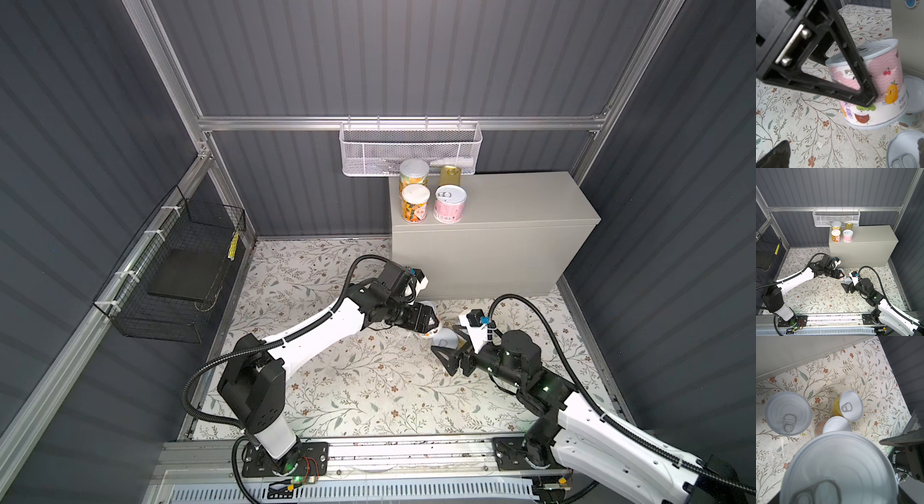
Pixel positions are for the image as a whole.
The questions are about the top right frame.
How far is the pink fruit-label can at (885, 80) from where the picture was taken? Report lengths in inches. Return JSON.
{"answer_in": 4.2}
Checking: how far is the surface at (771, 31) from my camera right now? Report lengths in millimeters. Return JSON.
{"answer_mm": 85}
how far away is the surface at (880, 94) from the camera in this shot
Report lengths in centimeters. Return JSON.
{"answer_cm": 11.0}
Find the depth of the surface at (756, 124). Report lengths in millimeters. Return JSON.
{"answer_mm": 399}
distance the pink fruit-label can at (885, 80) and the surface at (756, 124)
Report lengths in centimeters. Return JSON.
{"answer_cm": 40.6}
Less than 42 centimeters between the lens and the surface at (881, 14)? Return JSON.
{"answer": false}
